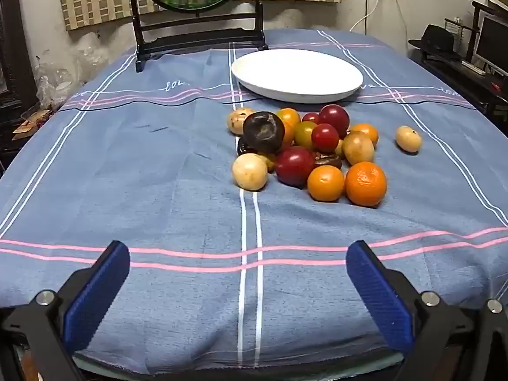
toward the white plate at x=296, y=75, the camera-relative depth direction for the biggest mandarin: farther
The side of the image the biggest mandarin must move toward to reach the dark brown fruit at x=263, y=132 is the left.
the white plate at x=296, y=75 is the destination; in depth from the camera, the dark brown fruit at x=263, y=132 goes farther
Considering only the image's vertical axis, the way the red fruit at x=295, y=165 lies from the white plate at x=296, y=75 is down.
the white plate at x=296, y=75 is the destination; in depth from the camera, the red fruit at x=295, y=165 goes farther
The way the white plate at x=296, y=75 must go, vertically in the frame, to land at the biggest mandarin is down.
